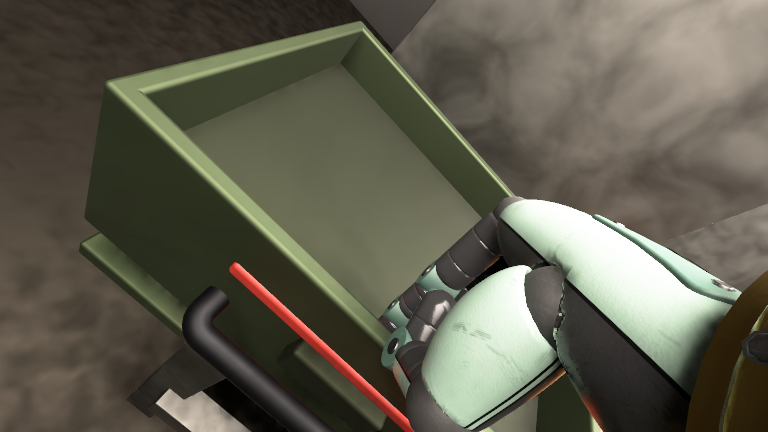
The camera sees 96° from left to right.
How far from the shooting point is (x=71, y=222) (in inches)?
30.77

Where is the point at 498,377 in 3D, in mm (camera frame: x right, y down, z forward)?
(24, 33, 72)

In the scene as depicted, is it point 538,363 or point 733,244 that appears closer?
point 538,363

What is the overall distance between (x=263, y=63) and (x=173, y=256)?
3.71 inches

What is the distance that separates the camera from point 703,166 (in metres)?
0.261

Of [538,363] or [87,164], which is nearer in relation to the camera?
[538,363]

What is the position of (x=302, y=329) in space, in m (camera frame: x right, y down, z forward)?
(-0.032, 0.044, 0.135)

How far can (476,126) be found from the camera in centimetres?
31.0

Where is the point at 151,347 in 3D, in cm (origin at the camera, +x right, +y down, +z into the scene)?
(-51.0, 28.9, 76.5)

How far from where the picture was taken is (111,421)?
67.2 centimetres

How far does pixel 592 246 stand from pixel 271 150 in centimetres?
15.1

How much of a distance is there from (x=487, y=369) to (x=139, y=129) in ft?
0.398

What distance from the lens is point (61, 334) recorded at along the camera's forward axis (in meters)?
0.685

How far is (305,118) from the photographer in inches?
8.06

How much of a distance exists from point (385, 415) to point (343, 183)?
0.118 m

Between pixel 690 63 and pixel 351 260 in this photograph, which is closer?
pixel 351 260

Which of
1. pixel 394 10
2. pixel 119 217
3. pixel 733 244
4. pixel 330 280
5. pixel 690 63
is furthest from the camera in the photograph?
pixel 394 10

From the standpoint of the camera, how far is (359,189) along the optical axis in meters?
0.205

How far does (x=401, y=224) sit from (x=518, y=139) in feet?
0.509

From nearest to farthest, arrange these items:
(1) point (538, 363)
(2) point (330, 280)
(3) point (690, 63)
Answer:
(1) point (538, 363)
(2) point (330, 280)
(3) point (690, 63)

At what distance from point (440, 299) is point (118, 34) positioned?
4.647 ft

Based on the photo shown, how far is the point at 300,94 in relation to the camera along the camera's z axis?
0.212m

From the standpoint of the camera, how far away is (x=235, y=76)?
0.489 ft
